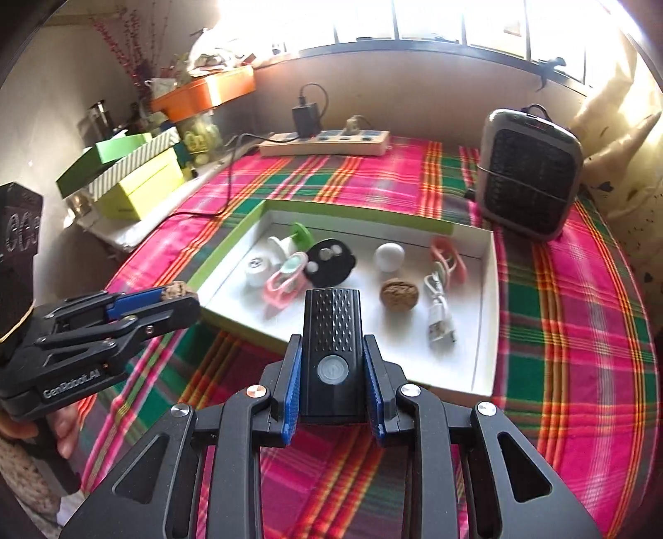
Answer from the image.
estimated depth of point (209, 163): 52.8 cm.
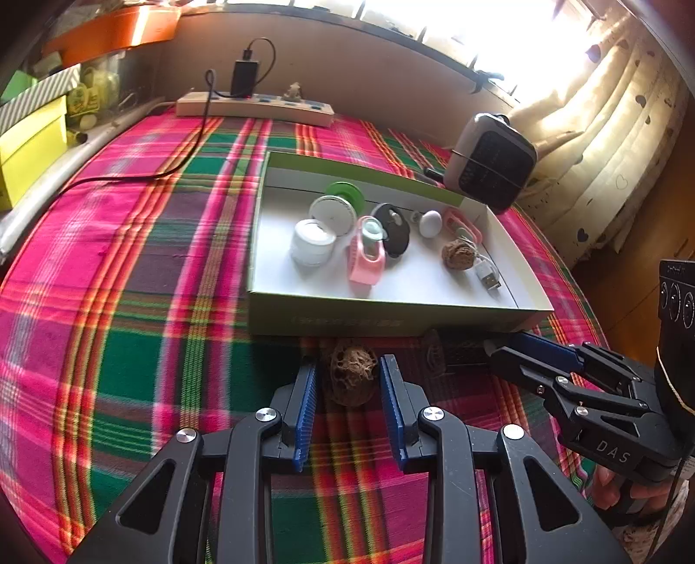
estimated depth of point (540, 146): 41.7 cm.
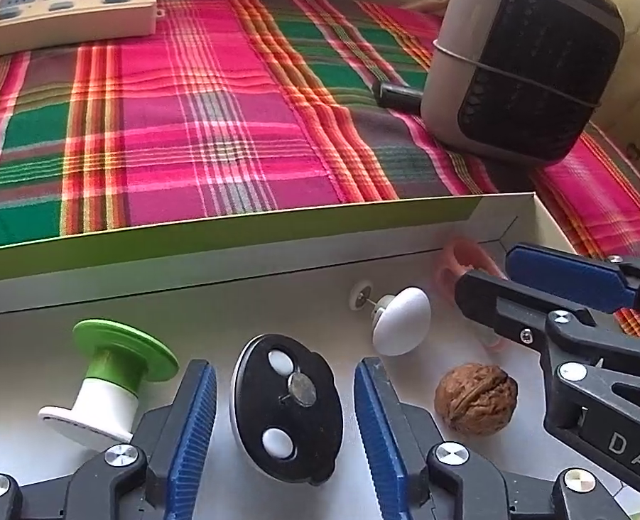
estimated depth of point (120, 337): 10.5 cm.
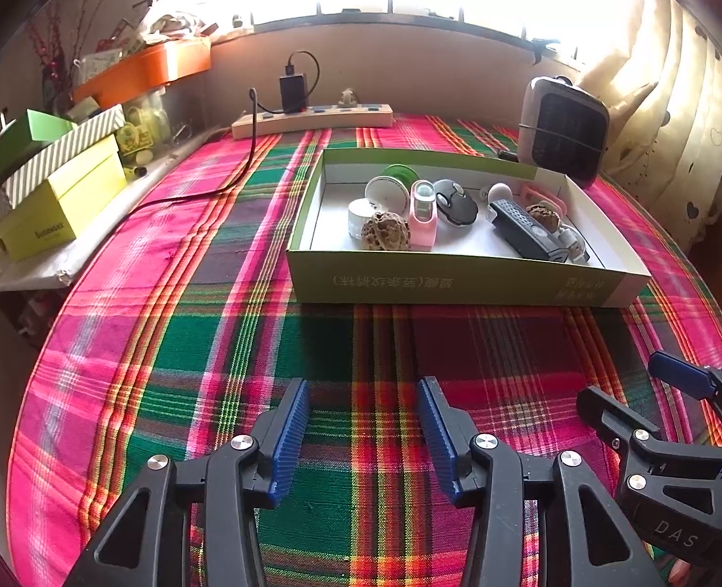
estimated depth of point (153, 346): 13.7 cm.
